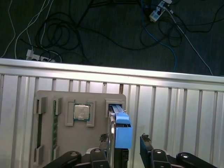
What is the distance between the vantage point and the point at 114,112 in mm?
232

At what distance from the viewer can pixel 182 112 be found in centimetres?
33.6

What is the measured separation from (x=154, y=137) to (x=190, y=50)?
109.4 centimetres

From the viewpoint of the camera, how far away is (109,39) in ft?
3.730

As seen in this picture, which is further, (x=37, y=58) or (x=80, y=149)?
(x=37, y=58)

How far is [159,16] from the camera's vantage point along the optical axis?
1.130 meters

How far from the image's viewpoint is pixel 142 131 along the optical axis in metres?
0.331

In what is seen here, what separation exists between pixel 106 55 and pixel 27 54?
0.643 m

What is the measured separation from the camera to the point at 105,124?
0.318 meters

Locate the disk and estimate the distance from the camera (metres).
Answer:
[122, 131], 0.171 metres

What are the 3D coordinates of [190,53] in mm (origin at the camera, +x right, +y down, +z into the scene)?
(664, -279, 1167)

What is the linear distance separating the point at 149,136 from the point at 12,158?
1.061 ft

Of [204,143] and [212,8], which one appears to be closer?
[204,143]

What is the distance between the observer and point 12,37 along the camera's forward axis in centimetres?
113.7

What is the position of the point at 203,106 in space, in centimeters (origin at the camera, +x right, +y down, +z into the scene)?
(22.6, 5.2, 33.9)

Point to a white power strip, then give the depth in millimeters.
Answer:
(155, 12), 1119 millimeters

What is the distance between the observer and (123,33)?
1140mm

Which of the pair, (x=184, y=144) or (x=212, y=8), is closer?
(x=184, y=144)

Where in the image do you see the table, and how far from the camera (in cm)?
(175, 112), 33.5 cm

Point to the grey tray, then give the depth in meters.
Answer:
(63, 96), 0.311 meters

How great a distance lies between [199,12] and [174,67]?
0.517 meters
